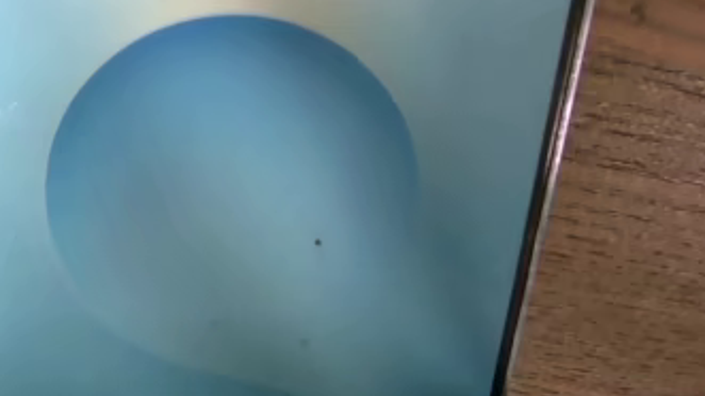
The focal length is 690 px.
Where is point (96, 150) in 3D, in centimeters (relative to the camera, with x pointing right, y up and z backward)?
(-2.6, 0.5, -6.8)

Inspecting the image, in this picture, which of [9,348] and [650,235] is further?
[650,235]

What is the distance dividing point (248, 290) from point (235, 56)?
2.5 cm

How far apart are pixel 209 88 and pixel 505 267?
0.040 meters

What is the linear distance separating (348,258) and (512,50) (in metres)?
0.028

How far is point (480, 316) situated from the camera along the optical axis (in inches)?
3.35

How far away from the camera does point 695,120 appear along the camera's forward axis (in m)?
0.095

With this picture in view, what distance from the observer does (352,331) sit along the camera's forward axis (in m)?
0.081

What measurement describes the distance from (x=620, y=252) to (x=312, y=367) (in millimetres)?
46

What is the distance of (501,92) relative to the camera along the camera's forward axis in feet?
0.257

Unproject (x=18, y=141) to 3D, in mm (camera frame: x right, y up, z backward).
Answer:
(-34, 6, -66)

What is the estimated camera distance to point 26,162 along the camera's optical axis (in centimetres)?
6.7

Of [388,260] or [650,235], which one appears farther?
[650,235]

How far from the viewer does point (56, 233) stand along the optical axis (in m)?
0.069

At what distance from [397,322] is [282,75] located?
0.032 meters

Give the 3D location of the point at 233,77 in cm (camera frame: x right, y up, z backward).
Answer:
(-1.2, 1.2, -6.9)

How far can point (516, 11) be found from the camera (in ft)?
0.251

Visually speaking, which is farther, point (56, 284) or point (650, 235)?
point (650, 235)

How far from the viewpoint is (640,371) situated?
10.9 cm

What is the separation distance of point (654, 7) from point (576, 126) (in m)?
0.016

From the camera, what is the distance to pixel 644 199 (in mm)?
98
